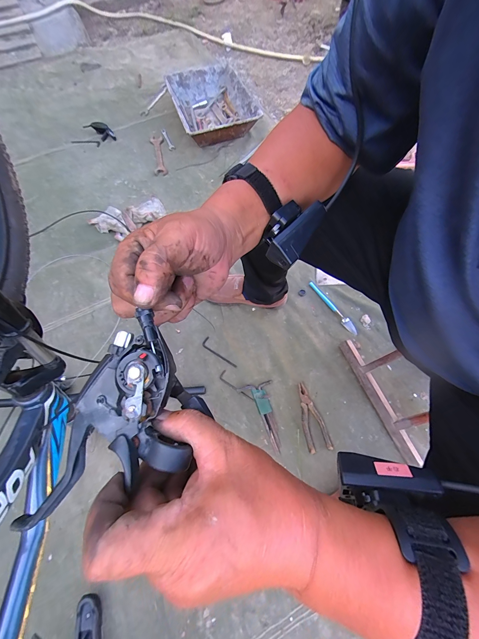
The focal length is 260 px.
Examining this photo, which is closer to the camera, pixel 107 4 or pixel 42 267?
pixel 42 267

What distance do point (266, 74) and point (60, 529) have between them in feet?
6.301

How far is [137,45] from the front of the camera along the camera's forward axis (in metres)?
1.461

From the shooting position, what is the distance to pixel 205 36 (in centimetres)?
144.2

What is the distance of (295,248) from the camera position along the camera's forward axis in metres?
0.256

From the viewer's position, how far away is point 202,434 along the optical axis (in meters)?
0.169

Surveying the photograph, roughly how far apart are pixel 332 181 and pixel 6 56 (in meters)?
2.234

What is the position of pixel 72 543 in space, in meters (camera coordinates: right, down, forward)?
(-0.366, 0.490, 0.574)

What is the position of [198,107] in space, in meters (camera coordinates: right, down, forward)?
(-0.186, -0.957, 1.183)

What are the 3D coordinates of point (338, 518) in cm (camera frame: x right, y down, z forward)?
(5.9, 11.8, 15.6)

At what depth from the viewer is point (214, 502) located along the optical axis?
13.8 centimetres

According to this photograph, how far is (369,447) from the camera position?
25.43 inches

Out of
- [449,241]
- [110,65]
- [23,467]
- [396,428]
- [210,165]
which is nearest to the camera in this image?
[449,241]

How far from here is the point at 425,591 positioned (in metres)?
0.135

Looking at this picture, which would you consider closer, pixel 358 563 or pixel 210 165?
pixel 358 563

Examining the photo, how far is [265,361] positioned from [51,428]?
49.6 centimetres

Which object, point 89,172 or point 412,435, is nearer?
point 412,435

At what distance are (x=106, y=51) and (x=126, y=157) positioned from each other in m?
0.844

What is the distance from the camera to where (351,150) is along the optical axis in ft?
0.867

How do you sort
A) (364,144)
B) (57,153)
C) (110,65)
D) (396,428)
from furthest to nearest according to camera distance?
1. (110,65)
2. (57,153)
3. (396,428)
4. (364,144)

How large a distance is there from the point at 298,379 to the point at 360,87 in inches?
23.99

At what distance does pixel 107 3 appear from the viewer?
153.1 cm

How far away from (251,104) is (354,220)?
1005mm
